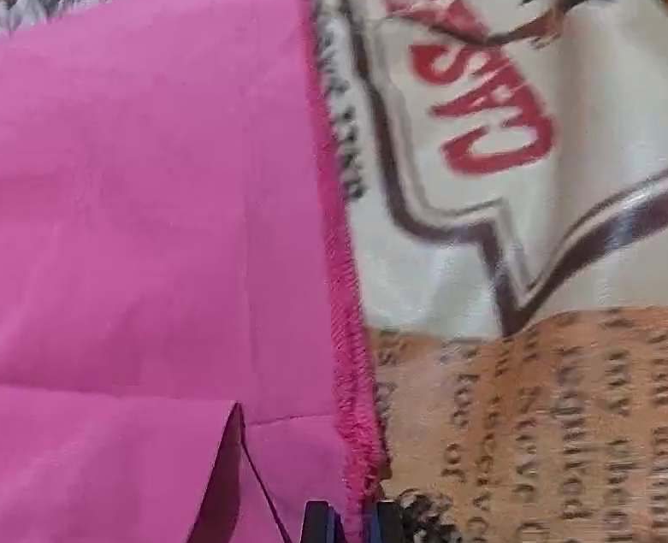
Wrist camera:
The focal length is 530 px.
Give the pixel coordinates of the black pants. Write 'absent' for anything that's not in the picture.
absent
How far apart are the spot at 250,87 and the spot at 88,234 in real space, point to point, in inches? Round it. Just the number.
3
Locate a printed bedspread and estimate the distance from the camera (inches). Write 'absent' for anything that's not in the picture.
615,424, 4 in
